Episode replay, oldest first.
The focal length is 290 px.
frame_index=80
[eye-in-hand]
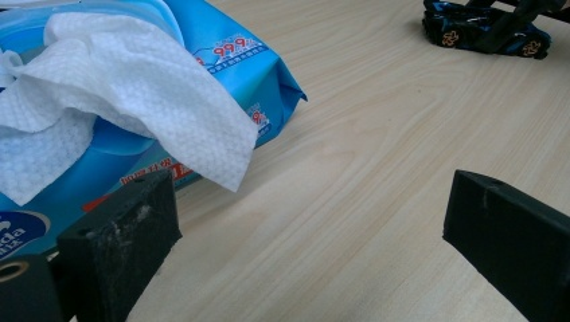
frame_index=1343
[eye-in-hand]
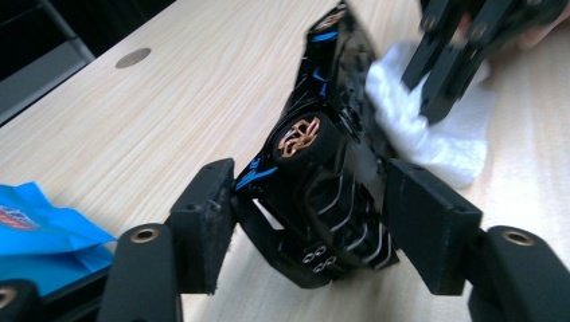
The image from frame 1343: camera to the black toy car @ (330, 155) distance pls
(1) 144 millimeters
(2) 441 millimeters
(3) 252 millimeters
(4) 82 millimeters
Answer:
(4) 82 millimeters
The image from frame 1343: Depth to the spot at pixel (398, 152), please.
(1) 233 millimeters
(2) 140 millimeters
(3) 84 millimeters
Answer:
(2) 140 millimeters
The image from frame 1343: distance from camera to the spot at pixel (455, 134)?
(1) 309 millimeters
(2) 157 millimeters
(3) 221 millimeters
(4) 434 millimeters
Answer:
(2) 157 millimeters
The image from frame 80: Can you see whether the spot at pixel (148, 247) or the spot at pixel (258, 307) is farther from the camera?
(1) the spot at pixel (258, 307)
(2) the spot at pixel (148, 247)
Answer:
(1) the spot at pixel (258, 307)
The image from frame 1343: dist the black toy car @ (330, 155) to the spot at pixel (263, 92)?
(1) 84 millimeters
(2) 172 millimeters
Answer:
(2) 172 millimeters
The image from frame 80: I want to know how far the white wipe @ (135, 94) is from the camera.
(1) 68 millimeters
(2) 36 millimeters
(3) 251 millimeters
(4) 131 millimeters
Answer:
(4) 131 millimeters
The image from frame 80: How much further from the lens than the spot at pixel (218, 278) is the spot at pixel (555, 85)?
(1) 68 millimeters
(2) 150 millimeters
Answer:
(2) 150 millimeters
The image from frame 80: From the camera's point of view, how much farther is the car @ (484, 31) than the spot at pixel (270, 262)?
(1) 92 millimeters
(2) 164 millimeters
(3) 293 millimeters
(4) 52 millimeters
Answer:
(2) 164 millimeters
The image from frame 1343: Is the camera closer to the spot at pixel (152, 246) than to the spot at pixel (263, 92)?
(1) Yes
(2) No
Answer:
(1) Yes
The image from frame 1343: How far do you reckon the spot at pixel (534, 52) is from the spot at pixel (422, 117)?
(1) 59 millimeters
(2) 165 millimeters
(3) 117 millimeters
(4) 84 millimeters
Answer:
(3) 117 millimeters
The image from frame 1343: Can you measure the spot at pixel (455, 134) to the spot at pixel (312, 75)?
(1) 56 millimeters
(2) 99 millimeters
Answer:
(2) 99 millimeters
